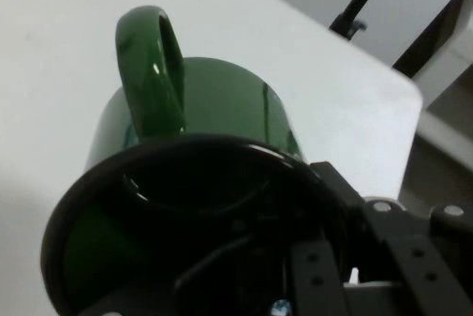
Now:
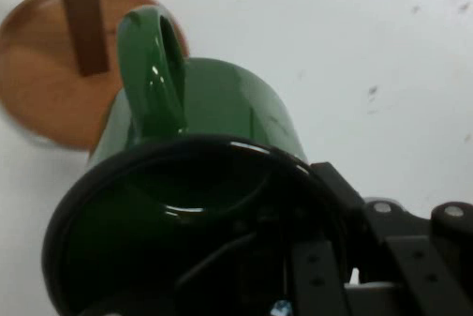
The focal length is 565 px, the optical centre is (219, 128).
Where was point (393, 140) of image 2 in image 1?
out of view
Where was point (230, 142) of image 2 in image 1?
moved
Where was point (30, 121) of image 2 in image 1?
out of view
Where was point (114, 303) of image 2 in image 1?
on the gripper
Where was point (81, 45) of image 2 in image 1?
out of view
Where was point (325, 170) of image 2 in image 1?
on the gripper
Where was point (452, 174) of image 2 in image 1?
out of view
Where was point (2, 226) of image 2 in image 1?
out of view
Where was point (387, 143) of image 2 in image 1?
out of view
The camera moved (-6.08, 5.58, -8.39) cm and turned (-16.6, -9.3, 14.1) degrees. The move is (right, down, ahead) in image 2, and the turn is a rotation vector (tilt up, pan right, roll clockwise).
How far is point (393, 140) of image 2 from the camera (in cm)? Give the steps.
Match in image 1: out of view, so can't triangulate
Estimated depth ≈ 46.0 cm
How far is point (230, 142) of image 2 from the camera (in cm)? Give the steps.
Match in image 1: it moved, so can't triangulate
Estimated depth ≈ 14.2 cm
